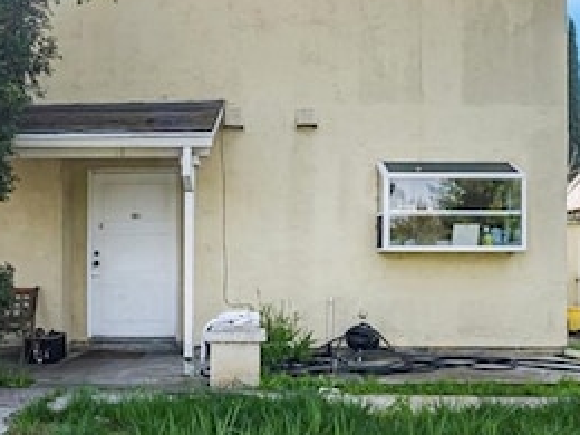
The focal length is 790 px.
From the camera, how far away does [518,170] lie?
10486 millimetres

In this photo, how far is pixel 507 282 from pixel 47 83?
6619 mm

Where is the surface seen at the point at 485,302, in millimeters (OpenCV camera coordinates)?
(2500, 1118, 10339)

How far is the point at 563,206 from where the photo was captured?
10480mm

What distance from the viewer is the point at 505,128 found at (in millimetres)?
10651

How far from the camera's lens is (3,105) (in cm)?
774

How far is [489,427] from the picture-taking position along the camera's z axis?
508cm

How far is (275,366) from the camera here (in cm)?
841

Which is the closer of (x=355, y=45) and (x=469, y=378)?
(x=469, y=378)

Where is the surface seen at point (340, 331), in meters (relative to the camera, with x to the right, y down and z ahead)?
(0.64, 1.50, 10.24)

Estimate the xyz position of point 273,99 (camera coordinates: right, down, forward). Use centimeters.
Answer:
(-24, -151, 1055)

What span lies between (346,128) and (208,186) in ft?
6.39

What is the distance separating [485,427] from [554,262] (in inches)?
227

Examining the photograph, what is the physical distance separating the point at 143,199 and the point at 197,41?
7.23 ft

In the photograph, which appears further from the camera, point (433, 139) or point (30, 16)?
point (433, 139)

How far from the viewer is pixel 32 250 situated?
34.0ft

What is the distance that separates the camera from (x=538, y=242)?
10472 mm

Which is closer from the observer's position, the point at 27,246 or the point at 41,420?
the point at 41,420

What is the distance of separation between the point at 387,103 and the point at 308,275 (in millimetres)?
2444

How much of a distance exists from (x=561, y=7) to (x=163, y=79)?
5.21 meters

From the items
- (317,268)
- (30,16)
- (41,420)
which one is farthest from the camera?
(317,268)

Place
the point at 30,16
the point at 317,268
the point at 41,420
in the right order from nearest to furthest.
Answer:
the point at 41,420 → the point at 30,16 → the point at 317,268

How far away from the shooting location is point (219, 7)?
35.0ft
